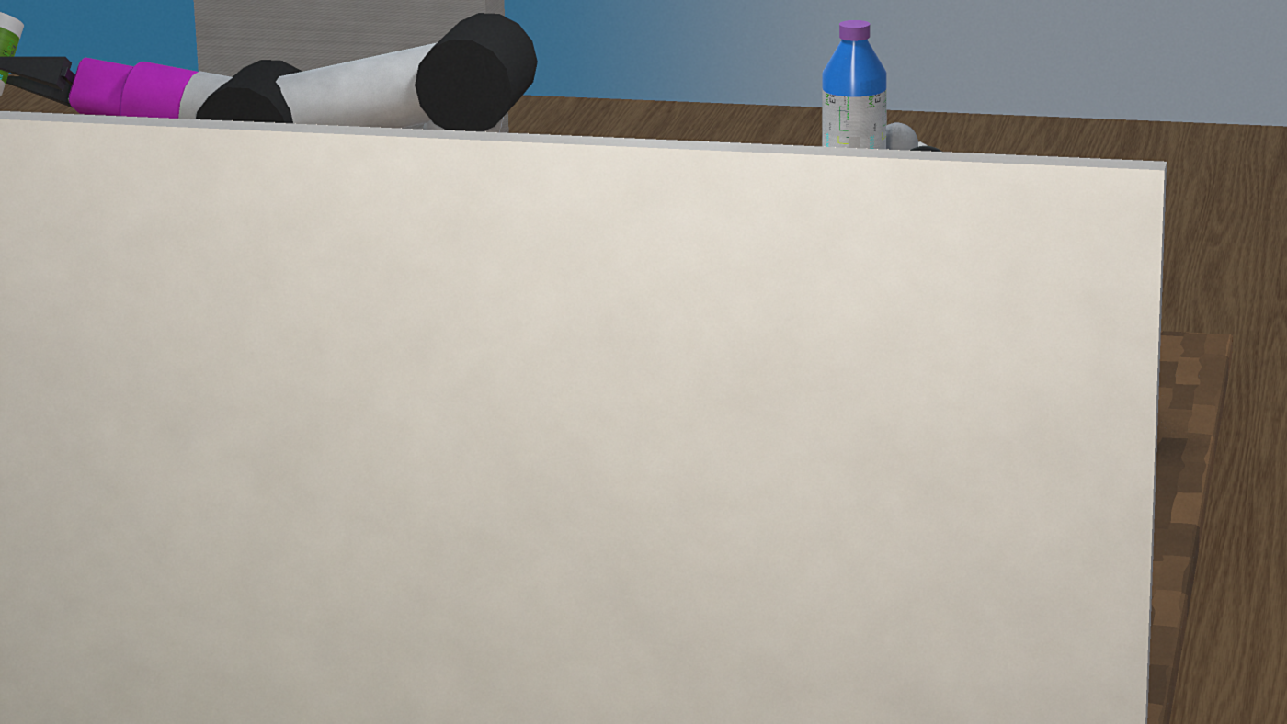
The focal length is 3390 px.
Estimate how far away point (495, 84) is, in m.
3.36
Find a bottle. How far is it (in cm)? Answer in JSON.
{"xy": [854, 92], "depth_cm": 329.4}
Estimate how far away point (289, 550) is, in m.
2.43
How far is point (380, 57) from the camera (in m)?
3.41
